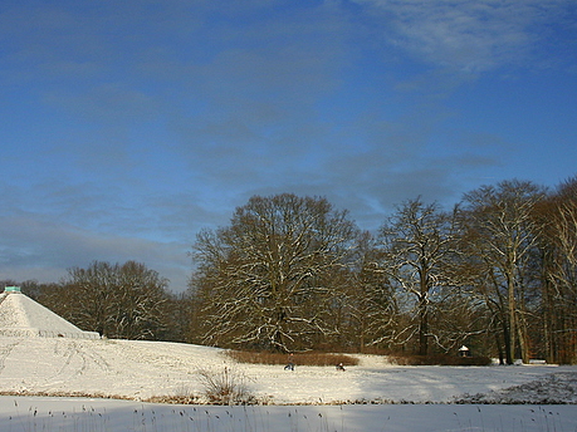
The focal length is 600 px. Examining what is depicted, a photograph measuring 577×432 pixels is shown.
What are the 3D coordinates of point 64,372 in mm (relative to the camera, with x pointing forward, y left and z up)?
(30035, 11212, -7853)

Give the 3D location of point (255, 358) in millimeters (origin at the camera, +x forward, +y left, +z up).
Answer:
(36687, 1992, -8727)

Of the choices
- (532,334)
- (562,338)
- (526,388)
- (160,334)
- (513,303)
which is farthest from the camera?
(160,334)

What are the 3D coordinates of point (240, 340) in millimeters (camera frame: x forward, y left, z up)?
(39476, 3133, -8229)

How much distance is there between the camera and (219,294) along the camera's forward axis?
1637 inches

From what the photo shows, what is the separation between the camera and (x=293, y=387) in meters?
23.1

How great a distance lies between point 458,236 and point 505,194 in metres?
4.31

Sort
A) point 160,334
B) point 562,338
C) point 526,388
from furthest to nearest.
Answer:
1. point 160,334
2. point 562,338
3. point 526,388

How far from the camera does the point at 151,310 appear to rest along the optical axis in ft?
222

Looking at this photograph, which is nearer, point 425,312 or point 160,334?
point 425,312

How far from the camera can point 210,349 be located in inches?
1702

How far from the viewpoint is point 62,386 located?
985 inches

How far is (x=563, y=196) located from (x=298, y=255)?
61.3 feet

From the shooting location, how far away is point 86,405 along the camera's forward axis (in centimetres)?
1847

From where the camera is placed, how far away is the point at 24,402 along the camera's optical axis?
1973cm

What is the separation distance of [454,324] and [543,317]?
6.65 m

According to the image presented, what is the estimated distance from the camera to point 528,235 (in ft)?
122

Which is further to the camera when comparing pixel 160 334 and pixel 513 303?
pixel 160 334

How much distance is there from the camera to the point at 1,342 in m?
38.8

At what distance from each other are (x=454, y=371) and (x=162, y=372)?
578 inches

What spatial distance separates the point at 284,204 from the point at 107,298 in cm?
3394

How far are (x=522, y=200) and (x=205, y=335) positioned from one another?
78.9 feet

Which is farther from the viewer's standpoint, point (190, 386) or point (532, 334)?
point (532, 334)
